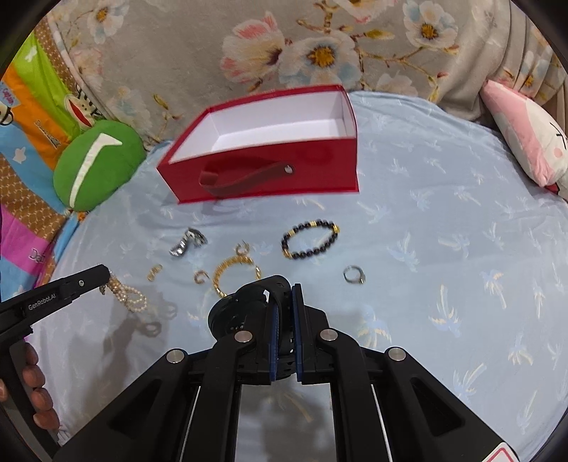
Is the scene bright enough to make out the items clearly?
Yes, the scene is well lit and the items are easy to make out.

Quick one: depth of the point seen at (245, 306)? Use a full sentence.
In this image, the depth of the point seen at (245, 306) is roughly 12.2 centimeters.

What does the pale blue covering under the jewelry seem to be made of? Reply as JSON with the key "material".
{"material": "fabric"}

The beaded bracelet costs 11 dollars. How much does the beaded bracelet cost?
The beaded bracelet costs 11 dollars.

depth of the spot at (113, 125)
Use a full sentence.
The spot at (113, 125) appears at a camera distance of 51.3 centimeters.

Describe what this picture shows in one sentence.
A black gripper reaches over a pale blue patterned sheet with several pieces of jewelry spread in front of an open red box with a white interior.

What's the distance to the blue tablecloth seen at (443, 249) from the camera position? Use a full sentence.
The blue tablecloth seen at (443, 249) lies at roughly 22.0 centimeters from the camera.

